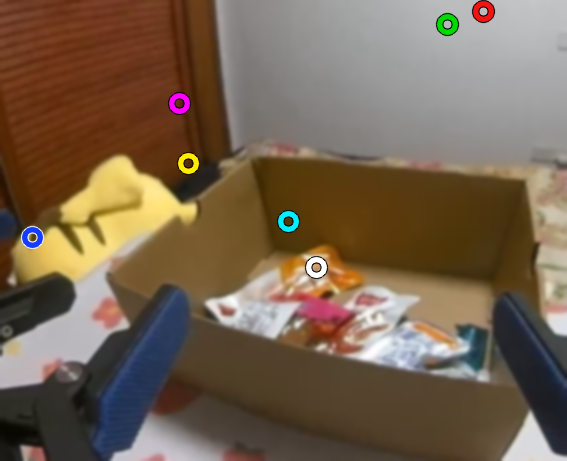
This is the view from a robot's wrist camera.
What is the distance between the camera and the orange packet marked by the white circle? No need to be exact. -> 0.4 metres.
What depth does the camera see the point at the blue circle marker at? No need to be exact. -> 0.7 metres.
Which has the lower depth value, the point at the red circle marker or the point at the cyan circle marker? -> The point at the cyan circle marker.
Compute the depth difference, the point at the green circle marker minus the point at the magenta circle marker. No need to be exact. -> 0.4 metres.
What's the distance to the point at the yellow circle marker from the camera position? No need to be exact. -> 1.3 metres.
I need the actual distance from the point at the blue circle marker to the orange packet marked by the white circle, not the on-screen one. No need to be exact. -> 0.6 metres.
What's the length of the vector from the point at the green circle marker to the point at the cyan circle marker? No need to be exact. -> 1.7 metres.
